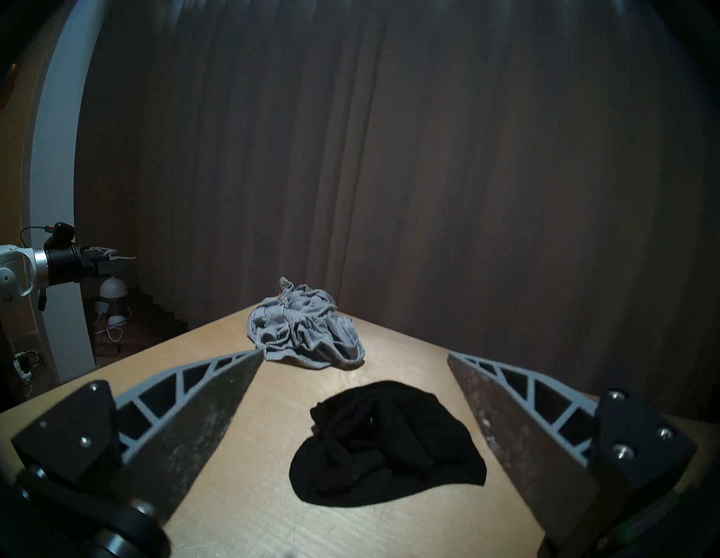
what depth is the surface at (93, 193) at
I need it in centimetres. About 156.5 cm.
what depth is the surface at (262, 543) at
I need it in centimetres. About 17.2 cm.
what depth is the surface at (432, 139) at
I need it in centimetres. About 94.5 cm.
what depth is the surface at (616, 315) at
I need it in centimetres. About 75.4 cm.
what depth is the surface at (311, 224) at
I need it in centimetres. About 123.1 cm.
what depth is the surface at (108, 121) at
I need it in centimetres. About 148.3 cm.
